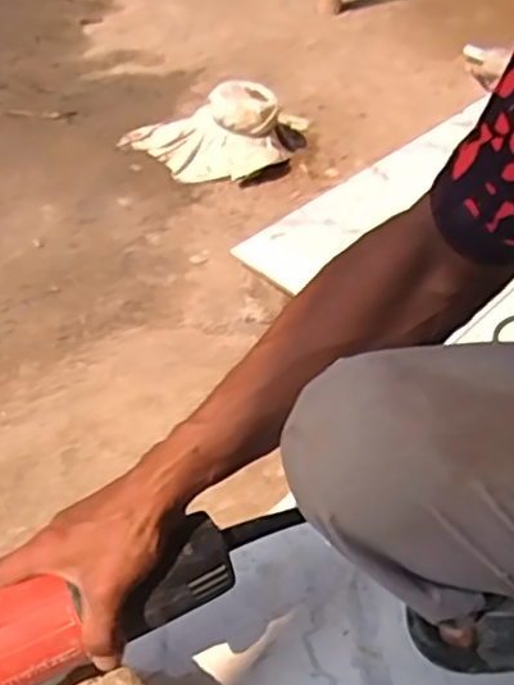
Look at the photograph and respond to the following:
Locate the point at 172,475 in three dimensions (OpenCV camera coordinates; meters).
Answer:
(-0.051, 0.080, 0.450)

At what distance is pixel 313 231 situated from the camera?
1.042m

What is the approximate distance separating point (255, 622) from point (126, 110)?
4.607 feet

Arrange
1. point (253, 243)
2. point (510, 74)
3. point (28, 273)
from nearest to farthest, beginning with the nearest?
point (510, 74)
point (253, 243)
point (28, 273)

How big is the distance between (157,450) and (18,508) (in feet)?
1.378

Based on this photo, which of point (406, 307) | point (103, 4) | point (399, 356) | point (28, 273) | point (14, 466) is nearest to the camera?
point (399, 356)

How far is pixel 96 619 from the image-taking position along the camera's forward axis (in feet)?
1.421

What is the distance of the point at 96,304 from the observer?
1289mm

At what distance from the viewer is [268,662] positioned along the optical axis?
0.609 meters

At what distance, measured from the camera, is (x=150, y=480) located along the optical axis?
0.451 metres

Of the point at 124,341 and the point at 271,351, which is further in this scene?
the point at 124,341

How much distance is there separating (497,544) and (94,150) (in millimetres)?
1467

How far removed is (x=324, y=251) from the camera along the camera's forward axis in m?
1.031

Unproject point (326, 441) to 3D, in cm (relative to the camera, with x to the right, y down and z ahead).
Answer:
(3.3, 4.8, 36.3)

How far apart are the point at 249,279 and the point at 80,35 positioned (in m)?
1.358

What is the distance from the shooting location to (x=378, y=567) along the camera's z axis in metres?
0.378

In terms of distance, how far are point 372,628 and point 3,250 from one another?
40.32 inches

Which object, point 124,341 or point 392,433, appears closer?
point 392,433

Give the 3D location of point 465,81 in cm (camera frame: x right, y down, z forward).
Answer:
(54.9, -68.4, 201.3)

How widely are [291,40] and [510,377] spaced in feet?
6.425

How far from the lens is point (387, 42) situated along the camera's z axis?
2155mm

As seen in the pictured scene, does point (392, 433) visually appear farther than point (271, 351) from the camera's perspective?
No

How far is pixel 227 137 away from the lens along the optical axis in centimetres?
160.3
